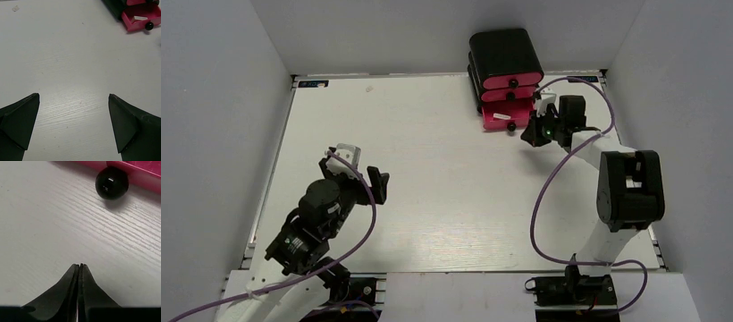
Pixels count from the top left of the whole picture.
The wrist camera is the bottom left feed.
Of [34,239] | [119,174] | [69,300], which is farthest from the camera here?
[34,239]

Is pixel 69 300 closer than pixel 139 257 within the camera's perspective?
Yes

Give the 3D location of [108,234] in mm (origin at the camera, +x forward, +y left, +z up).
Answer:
(222, -28, 6)

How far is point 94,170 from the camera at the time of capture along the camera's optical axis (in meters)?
0.23

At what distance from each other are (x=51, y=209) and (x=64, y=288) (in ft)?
0.50

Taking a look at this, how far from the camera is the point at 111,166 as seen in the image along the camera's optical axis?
0.19 metres

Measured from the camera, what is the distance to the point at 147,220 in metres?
0.21

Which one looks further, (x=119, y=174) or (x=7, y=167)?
(x=7, y=167)

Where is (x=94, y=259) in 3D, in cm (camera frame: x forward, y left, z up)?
(22.3, -1.5, -1.8)

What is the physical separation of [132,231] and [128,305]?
0.07 meters

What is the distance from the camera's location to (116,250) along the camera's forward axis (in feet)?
0.72

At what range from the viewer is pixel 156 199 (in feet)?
0.70

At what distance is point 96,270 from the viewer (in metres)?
0.22

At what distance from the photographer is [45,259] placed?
0.23 m

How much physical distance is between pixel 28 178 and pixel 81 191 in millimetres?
64

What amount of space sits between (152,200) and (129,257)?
0.198 ft

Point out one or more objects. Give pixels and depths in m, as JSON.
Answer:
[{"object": "knob", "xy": [111, 182], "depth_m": 0.183}]

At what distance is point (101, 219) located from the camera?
0.23m
